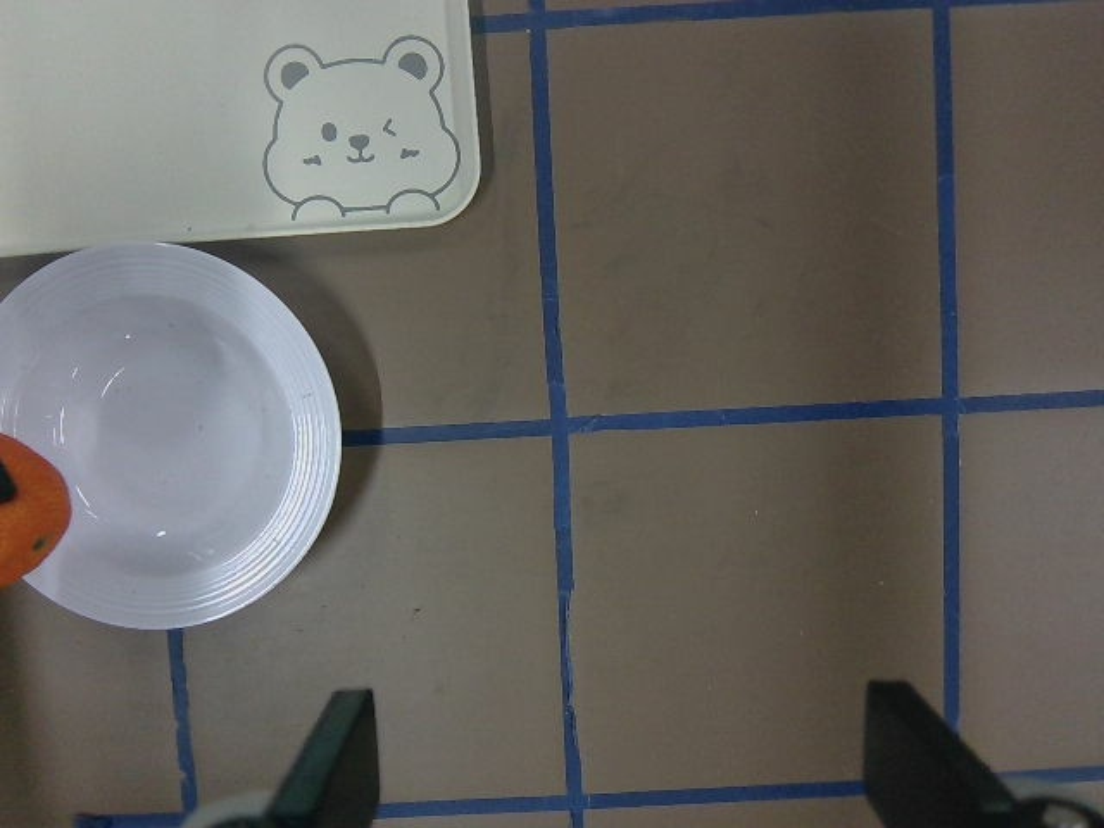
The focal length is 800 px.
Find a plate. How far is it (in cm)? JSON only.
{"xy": [169, 387], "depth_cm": 48.3}
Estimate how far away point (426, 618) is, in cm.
49.8
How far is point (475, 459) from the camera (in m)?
0.490
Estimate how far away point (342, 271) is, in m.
0.482
